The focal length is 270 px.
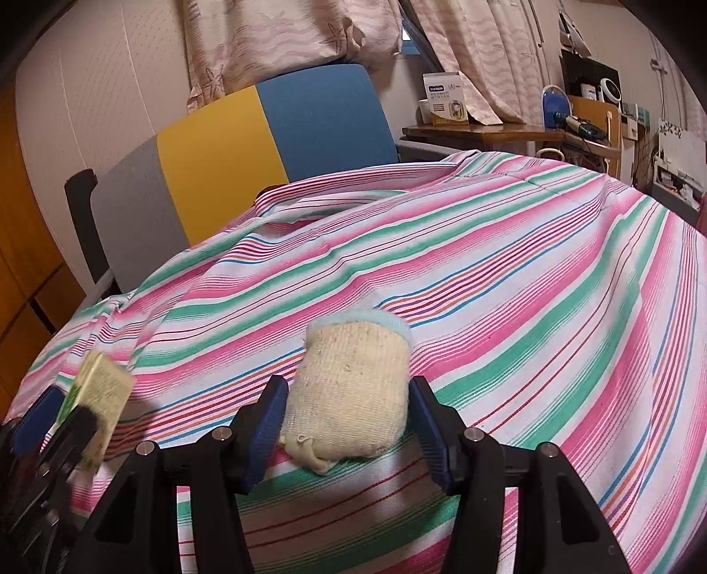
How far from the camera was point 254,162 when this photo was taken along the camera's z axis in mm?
702

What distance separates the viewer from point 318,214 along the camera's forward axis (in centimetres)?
34.1

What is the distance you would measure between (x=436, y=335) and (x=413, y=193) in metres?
0.26

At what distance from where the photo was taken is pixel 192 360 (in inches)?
7.49

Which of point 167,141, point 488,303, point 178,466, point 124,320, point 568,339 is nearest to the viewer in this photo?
point 178,466

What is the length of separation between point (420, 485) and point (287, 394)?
7.1cm

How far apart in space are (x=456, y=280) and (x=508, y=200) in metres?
0.19

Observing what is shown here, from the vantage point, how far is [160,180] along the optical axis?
653mm

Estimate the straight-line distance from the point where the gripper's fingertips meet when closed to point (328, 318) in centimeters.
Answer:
3.3

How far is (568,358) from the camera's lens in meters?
0.12

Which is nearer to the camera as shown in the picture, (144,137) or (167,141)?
(167,141)

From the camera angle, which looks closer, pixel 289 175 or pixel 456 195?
pixel 456 195

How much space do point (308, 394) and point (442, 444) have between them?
2.28 inches

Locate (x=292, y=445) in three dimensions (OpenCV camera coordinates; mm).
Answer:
(-23, 57, 101)

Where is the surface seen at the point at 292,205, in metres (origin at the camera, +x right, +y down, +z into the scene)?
(-0.069, -0.130, 0.321)

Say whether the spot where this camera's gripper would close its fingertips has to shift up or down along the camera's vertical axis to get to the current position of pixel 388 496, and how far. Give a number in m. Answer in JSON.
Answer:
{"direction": "down", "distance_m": 0.044}

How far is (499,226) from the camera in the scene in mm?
237

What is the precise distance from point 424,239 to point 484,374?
154mm

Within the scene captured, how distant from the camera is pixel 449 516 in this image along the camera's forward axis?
0.08 meters

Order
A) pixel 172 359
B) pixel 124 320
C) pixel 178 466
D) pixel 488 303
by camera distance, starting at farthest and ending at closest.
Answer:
pixel 124 320 → pixel 172 359 → pixel 488 303 → pixel 178 466

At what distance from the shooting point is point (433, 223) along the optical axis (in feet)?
0.87

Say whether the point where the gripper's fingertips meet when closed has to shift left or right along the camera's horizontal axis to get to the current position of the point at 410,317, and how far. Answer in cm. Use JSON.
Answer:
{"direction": "right", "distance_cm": 4.0}

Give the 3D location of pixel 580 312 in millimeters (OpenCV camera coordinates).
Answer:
(157, 3, 133)

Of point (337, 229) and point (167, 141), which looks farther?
point (167, 141)

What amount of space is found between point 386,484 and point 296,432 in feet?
0.15

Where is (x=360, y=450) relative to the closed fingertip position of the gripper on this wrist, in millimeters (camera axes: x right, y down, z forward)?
(4, 21, -31)

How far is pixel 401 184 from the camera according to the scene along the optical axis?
0.42m
